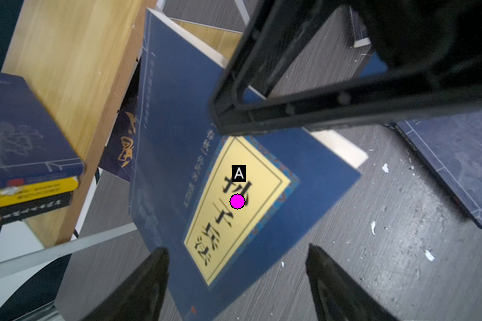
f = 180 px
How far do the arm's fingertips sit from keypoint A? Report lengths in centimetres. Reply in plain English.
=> Measured at the fingertips, my distance to keypoint A is 2.8 centimeters.
